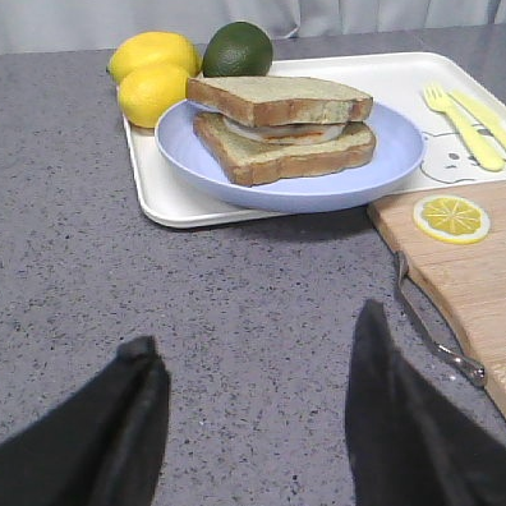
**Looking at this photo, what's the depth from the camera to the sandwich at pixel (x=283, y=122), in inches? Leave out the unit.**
18.9

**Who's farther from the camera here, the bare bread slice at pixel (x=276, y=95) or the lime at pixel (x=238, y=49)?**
lime

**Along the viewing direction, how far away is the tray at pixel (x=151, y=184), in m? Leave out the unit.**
0.522

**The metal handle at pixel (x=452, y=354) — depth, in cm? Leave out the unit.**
38.4

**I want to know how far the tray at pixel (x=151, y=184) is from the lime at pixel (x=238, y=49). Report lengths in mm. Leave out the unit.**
181

